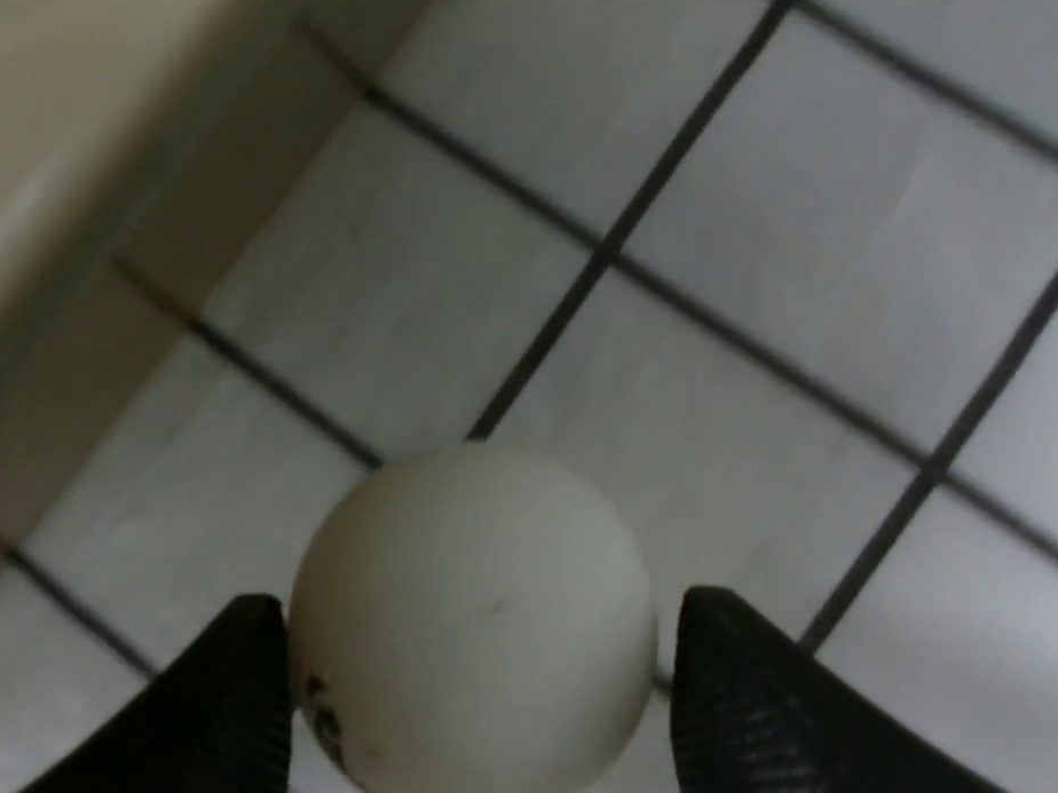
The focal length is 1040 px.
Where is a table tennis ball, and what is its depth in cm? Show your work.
Pixel: (473, 631)
Edge pixels: (290, 618), (655, 618)
Span in pixels = 655 − 290 = 365 px
Physical span ≈ 3.8 cm
Distance = focal length × physical span ÷ span in pixels = 1040 × 3.8 ÷ 365 = 10.8 cm
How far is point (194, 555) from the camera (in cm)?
14.1
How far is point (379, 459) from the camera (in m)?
0.139
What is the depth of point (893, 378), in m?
0.131
